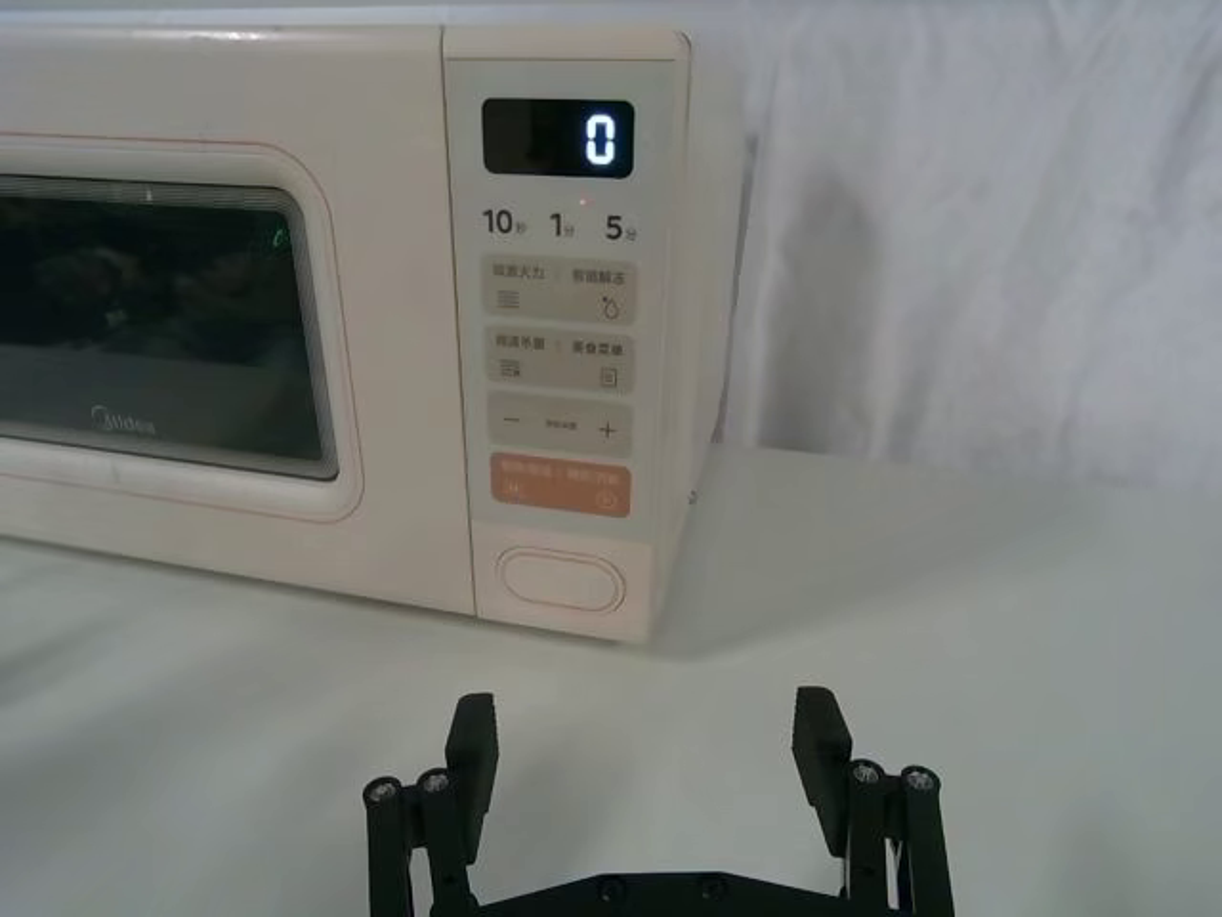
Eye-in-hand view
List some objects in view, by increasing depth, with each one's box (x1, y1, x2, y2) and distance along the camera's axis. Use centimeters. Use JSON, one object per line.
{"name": "white microwave oven", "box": [0, 11, 743, 640], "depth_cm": 28.8}
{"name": "white curtain", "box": [724, 0, 1222, 491], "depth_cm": 54.5}

